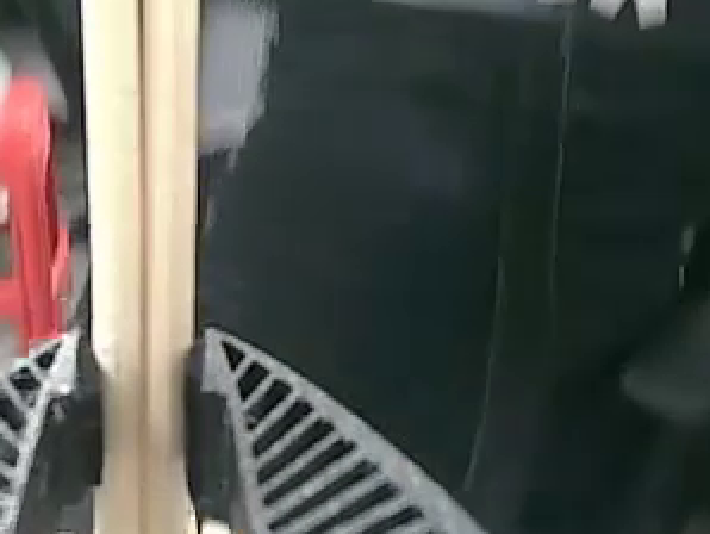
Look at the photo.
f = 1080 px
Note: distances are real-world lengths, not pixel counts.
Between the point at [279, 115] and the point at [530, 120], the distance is 5.7 in.
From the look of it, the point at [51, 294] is 50.7 in from the camera.
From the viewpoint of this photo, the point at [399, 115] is 24.3 in away.
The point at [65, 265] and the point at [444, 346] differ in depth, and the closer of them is the point at [444, 346].
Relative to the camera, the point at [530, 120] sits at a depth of 23.7 in.
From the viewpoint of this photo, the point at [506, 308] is 26.3 in away.
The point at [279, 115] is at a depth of 25.4 in.
